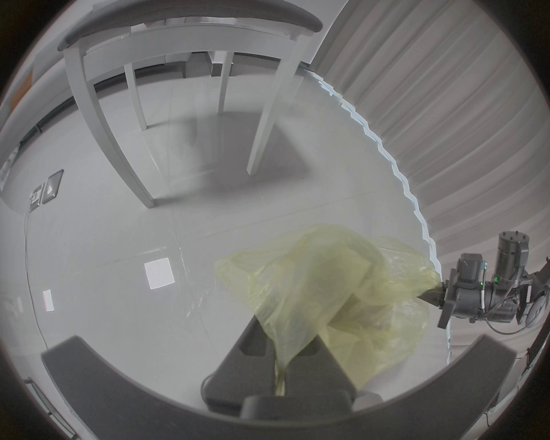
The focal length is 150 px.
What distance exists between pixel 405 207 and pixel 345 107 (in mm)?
1122

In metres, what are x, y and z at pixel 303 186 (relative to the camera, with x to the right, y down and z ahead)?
(0.103, -0.132, 0.553)

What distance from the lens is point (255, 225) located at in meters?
0.435

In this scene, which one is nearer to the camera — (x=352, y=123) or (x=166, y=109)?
(x=166, y=109)

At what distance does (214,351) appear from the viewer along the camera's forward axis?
277 mm

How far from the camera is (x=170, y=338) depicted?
25.3 cm

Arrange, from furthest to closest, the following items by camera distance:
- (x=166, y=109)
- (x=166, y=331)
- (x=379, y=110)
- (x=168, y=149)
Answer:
(x=379, y=110) → (x=166, y=109) → (x=168, y=149) → (x=166, y=331)

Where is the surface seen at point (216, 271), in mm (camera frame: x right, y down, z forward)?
(-152, 131, 354)

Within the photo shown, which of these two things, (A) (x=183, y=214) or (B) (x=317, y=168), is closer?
(A) (x=183, y=214)

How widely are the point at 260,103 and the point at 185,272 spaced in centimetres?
86.7

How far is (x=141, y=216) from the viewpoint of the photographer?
1.081 feet

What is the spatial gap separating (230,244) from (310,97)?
1256mm

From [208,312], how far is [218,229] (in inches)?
8.62

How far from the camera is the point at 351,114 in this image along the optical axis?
1.158 m

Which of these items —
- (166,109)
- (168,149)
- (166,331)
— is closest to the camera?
(166,331)

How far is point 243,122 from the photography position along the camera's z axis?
1.910ft

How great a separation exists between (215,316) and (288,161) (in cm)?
58.1

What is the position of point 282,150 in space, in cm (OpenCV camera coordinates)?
(2.7, -29.4, 58.9)

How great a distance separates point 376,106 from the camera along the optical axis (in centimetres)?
97.1

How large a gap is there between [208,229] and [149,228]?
6.66 inches

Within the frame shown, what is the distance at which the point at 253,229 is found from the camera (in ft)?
1.403

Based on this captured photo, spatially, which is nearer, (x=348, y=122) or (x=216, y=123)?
(x=216, y=123)

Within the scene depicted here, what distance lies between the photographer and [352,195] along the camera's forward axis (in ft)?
2.102
